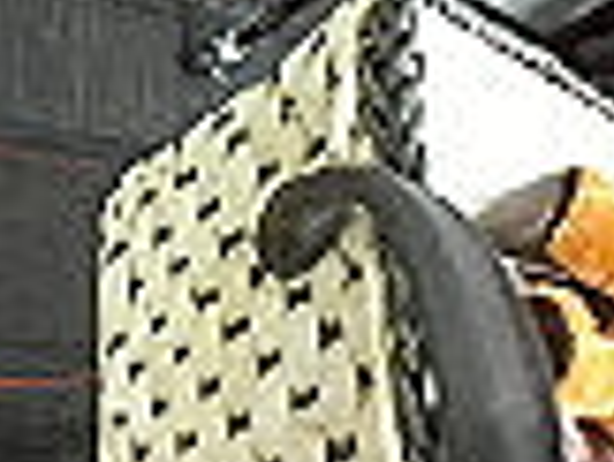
- the surface at (x=87, y=11) distance from lens: 114.9cm
- the surface at (x=125, y=71) distance from lens: 117.2cm
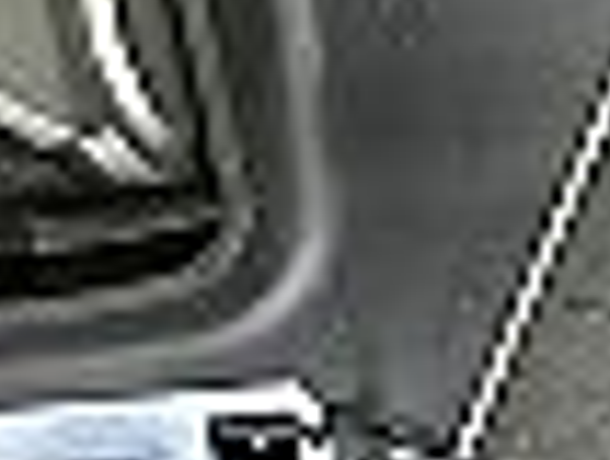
- the surface at (x=546, y=109) distance from lens: 37.8cm
- the surface at (x=120, y=408) distance from lens: 45.4cm
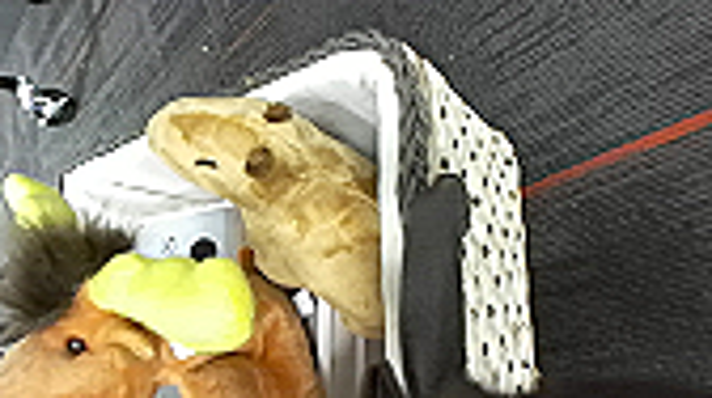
- the surface at (x=646, y=226) distance from lens: 24.6cm
- the surface at (x=663, y=209) distance from lens: 24.1cm
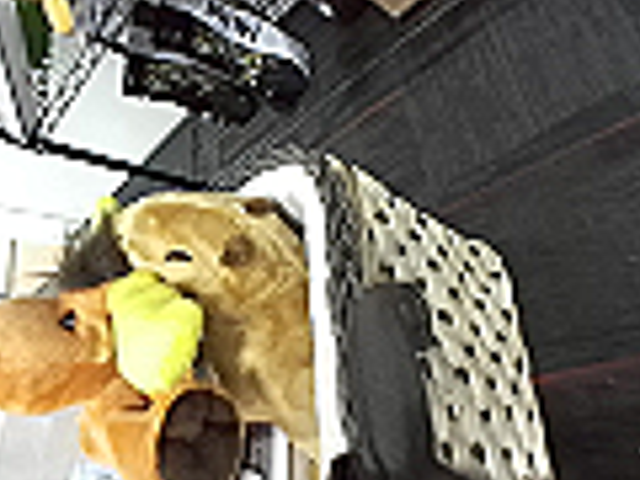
- the surface at (x=546, y=93) distance from lens: 80.7cm
- the surface at (x=386, y=88) distance from lens: 105.3cm
